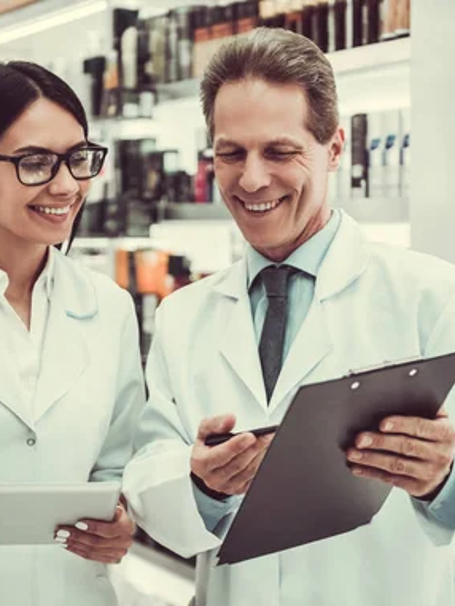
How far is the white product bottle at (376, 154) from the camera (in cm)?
331.4
